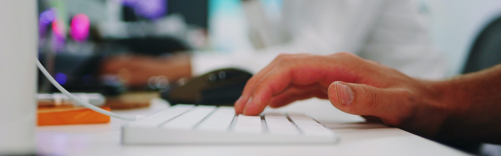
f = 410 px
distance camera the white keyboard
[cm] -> About 21.7 cm from the camera.
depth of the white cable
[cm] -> Roughly 22.7 cm.
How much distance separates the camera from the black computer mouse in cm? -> It's 43.3 cm away.
